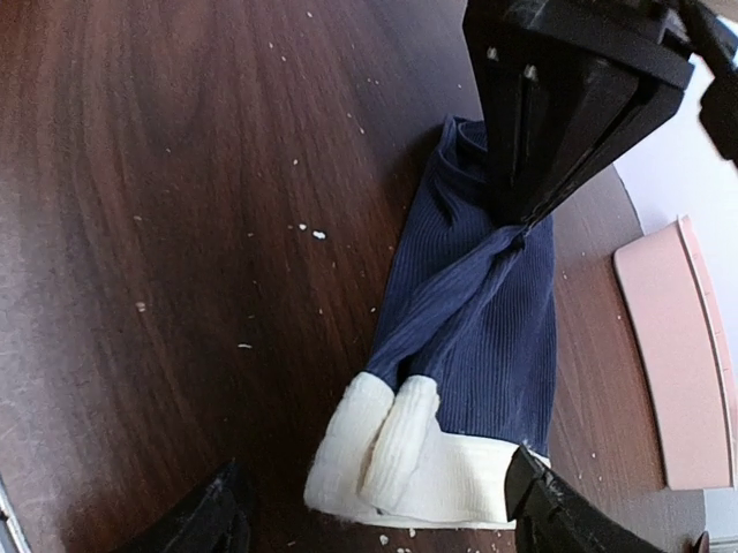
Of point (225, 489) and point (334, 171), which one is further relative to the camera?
point (334, 171)

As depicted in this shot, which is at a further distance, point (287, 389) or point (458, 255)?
point (458, 255)

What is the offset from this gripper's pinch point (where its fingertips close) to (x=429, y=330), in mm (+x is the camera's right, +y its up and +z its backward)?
(14, 39, -18)

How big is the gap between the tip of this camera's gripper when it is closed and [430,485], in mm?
37

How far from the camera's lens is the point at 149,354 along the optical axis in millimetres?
97

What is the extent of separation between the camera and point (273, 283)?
0.13 m

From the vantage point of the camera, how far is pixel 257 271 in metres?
0.13

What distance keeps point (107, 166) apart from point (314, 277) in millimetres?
83

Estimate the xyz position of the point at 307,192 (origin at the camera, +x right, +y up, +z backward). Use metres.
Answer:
(-0.026, 0.032, -0.149)

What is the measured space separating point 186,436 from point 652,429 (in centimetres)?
41.5

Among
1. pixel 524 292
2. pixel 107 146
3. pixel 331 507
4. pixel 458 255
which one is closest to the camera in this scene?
pixel 331 507

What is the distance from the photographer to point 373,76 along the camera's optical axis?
7.99 inches

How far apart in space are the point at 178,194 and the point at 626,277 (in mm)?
377

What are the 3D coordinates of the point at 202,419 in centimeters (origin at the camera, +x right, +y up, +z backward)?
(-4.9, -4.2, -10.0)

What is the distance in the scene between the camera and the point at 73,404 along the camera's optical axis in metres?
0.08

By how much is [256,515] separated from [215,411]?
34 millimetres

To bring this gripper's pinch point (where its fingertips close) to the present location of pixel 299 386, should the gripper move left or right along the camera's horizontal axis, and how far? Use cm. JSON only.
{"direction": "left", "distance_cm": 2.6}

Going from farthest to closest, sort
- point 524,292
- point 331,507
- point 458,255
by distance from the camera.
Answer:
point 524,292
point 458,255
point 331,507

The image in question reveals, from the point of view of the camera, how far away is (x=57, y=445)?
72 mm

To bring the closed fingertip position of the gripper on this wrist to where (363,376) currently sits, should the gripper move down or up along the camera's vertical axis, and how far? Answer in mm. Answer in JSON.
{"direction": "up", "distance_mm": 29}

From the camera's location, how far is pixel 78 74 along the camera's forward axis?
103 mm

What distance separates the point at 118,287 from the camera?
0.10 m

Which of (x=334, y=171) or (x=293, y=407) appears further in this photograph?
(x=334, y=171)

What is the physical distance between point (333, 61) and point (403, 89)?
0.05m

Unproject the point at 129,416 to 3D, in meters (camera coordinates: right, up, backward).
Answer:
(-0.067, -0.039, -0.087)

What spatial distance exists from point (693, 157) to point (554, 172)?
22.24 inches

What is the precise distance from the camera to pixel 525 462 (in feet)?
0.28
